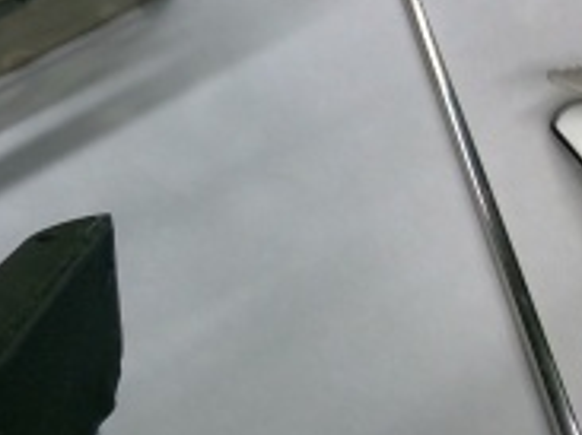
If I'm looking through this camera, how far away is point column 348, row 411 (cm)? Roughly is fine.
16
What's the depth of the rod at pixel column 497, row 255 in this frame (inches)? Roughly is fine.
7
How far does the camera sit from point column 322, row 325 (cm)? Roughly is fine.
17
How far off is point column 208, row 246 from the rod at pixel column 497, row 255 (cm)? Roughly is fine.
7
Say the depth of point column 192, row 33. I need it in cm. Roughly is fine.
18
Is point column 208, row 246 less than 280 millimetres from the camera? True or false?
true
